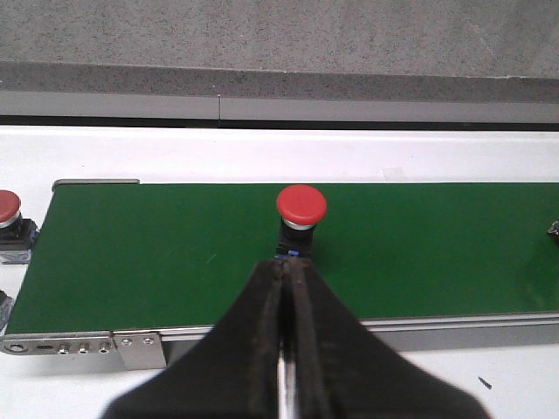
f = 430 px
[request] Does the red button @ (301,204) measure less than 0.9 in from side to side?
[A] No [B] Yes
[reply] [A] No
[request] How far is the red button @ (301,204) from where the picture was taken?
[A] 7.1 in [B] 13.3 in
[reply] [B] 13.3 in
